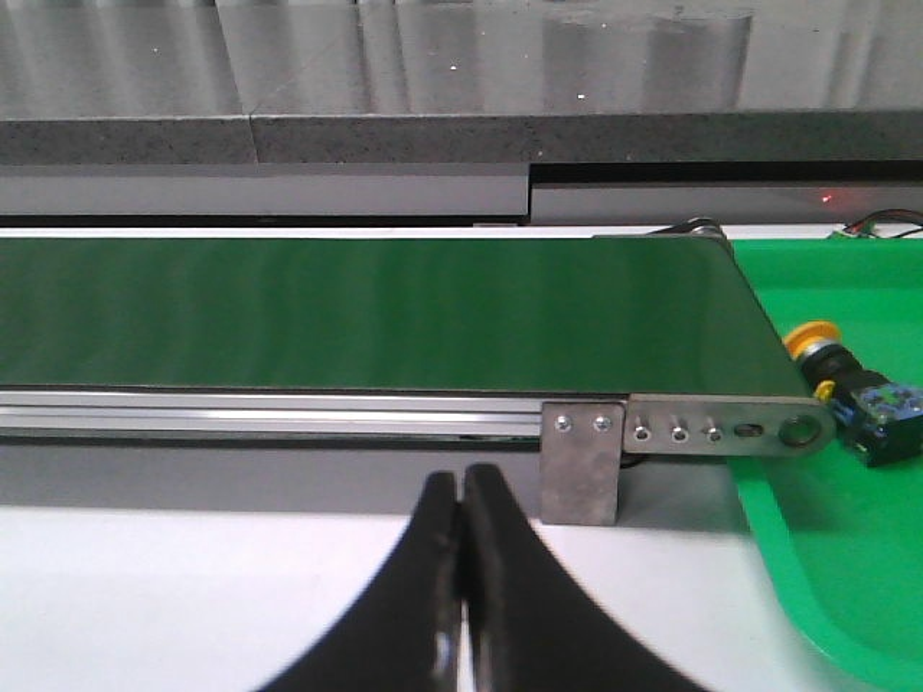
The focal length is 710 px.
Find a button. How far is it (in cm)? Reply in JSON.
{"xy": [851, 391], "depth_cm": 34.7}
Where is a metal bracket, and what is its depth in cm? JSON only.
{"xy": [584, 462], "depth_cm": 30.3}
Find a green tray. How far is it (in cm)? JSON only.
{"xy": [844, 578], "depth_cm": 29.1}
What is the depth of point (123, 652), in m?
0.28
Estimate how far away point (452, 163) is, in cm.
57.2
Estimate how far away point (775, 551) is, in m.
0.27
